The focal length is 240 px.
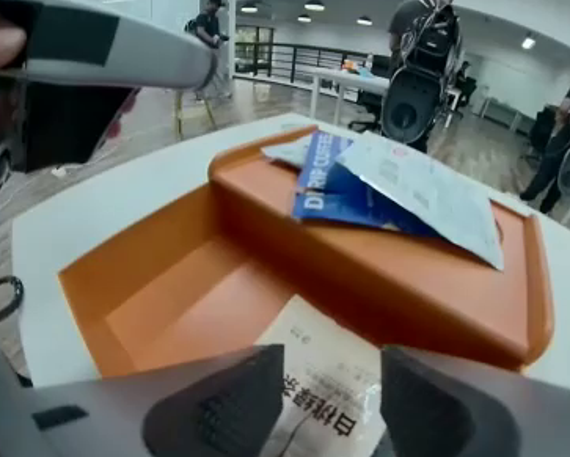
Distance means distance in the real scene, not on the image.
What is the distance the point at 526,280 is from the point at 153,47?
8.63 inches

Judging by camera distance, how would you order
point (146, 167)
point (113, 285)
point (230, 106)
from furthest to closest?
point (230, 106), point (146, 167), point (113, 285)

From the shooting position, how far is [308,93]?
4.462 meters

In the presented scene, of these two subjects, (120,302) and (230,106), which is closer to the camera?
(120,302)

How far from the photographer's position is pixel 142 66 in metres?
0.073

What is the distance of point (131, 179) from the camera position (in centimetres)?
30.8

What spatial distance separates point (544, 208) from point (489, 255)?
3.099 meters

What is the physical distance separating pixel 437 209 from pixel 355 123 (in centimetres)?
301.2

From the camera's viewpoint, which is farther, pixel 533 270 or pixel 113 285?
pixel 113 285

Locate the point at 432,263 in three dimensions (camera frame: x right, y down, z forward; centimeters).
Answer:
(7.9, 1.9, 11.2)

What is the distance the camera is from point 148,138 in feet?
8.212

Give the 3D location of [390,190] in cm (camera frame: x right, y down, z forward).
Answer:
(5.8, -2.1, 12.3)

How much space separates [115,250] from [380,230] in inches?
6.47

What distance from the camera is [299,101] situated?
12.813ft

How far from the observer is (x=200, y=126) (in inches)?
108.35

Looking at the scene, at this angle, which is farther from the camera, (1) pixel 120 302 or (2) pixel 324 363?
(1) pixel 120 302

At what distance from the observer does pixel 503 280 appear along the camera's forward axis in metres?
0.099

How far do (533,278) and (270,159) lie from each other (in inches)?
8.06

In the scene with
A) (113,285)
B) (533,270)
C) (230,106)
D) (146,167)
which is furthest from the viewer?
(230,106)

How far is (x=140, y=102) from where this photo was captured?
3.852 meters

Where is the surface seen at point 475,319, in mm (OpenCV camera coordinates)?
(87, 44, 85)

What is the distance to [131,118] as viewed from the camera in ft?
10.255

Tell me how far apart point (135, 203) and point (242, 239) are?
0.556 feet
